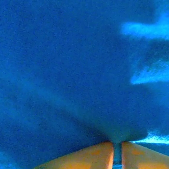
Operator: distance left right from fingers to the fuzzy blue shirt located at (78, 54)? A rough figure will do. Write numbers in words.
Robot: left by fourteen millimetres
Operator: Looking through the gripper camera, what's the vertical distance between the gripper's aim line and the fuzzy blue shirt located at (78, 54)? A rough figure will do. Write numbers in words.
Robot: up by fifty millimetres
